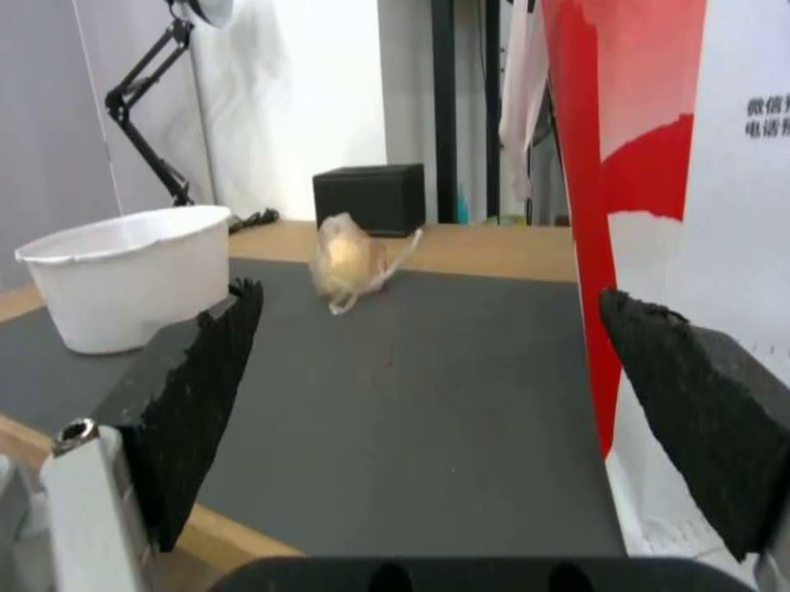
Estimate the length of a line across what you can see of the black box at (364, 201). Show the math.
Physical span ≈ 22.5 cm
Edges: (315, 204), (423, 199)
Span in the image = √((423 − 315)² + (204 − 199)²) = 108 px
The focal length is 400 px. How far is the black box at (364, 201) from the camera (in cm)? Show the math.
Distance = focal length × physical span ÷ span in the image = 400 × 22.5 ÷ 108 = 83.3 cm
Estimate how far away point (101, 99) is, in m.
1.167
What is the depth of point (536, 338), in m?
0.416
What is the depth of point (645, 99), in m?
0.173
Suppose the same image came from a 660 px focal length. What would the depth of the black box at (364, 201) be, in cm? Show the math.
Distance = focal length × physical span ÷ span in the image = 660 × 22.5 ÷ 108 = 137.5 cm
